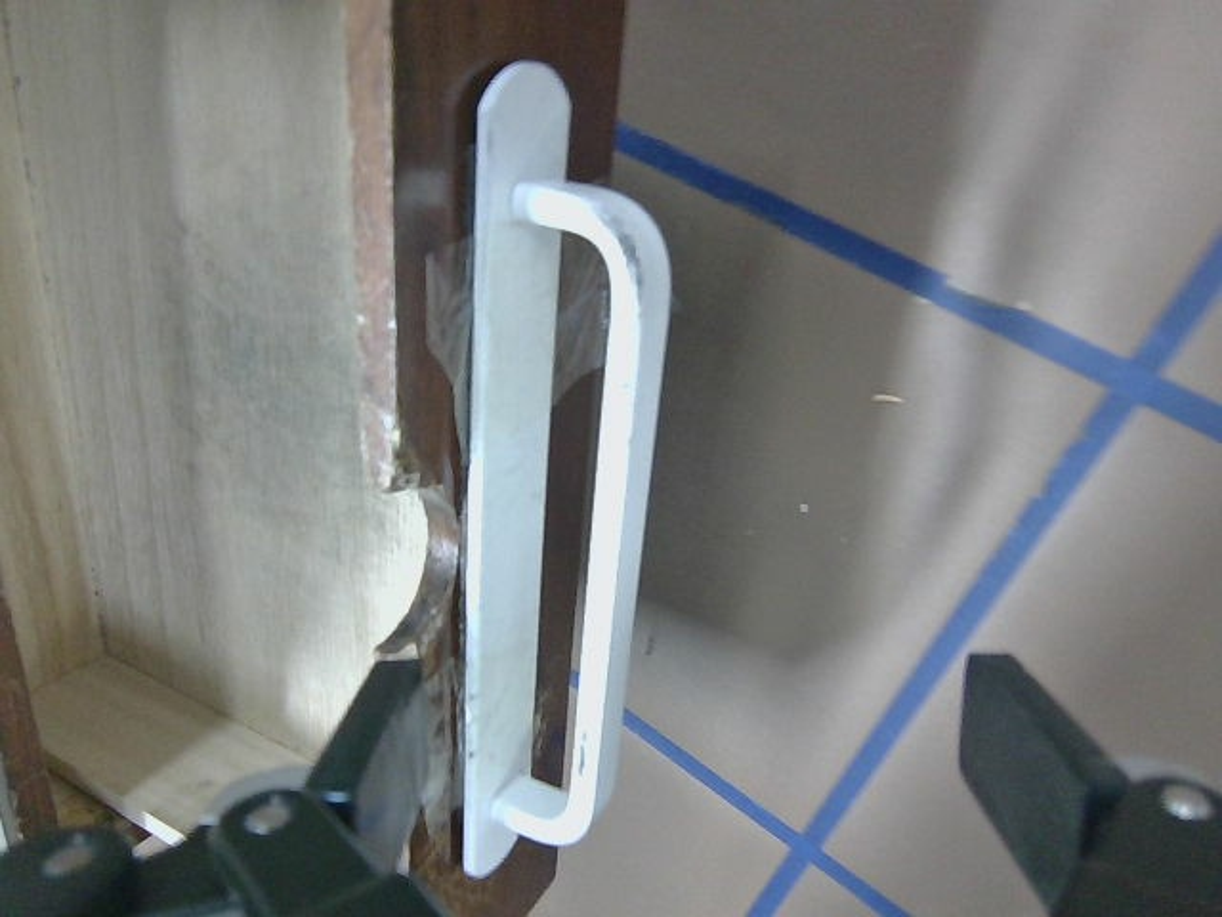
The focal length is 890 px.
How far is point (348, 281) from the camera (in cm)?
24.8
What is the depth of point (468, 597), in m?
0.199
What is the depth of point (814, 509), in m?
0.332
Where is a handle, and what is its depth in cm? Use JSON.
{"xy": [527, 201], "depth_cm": 16.9}
